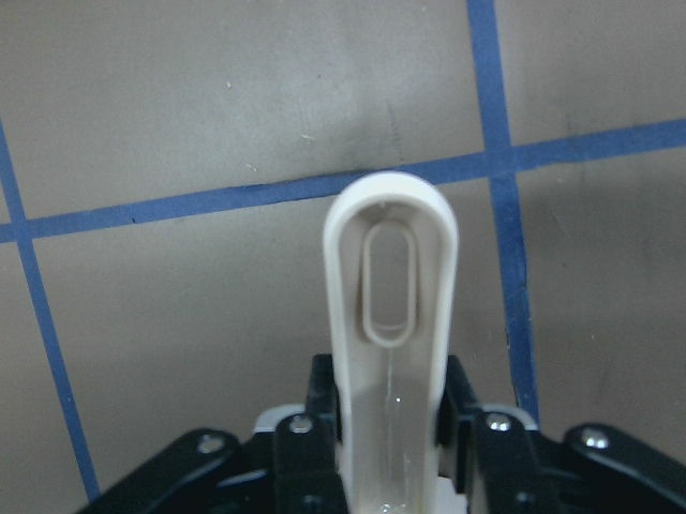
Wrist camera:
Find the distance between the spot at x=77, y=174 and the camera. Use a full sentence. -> The scene depth at the spot at x=77, y=174 is 0.243 m.
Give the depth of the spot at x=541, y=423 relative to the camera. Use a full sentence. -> In camera coordinates, the spot at x=541, y=423 has a depth of 0.216 m.
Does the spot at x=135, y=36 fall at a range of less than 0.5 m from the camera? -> Yes
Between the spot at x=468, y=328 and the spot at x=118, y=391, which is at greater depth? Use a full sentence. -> Comparing how far the spot at x=468, y=328 and the spot at x=118, y=391 are from the camera, the farther is the spot at x=118, y=391.
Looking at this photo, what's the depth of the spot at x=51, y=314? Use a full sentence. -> In this image, the depth of the spot at x=51, y=314 is roughly 0.264 m.
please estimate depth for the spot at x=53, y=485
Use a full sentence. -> From the lens, the spot at x=53, y=485 is about 0.290 m away.
